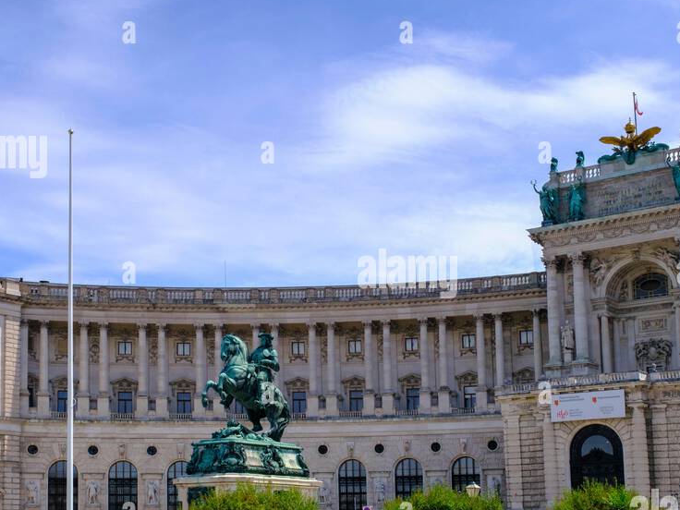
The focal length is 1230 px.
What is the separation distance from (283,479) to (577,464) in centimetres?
3453

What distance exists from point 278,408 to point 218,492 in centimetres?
961

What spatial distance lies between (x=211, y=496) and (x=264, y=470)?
8.53 metres

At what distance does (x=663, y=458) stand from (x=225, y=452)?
37.2m

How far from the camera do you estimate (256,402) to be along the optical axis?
48.5m

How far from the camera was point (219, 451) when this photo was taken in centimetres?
4613

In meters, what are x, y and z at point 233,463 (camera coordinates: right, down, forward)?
(-3.97, 7.77, 45.67)

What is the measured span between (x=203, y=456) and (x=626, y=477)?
3648 cm

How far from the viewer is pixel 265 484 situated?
44.9m

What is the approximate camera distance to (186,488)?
4613cm

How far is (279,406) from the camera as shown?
49246mm

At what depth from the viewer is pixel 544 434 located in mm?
78220

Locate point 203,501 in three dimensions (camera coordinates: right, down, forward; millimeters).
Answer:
(-4288, 7752, 38577)

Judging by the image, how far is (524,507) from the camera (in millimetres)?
78546

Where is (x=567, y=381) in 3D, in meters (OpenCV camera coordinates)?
(14.61, 8.09, 77.88)

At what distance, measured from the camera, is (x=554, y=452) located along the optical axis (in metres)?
77.4

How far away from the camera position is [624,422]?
75028mm

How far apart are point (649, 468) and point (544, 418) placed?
7885mm
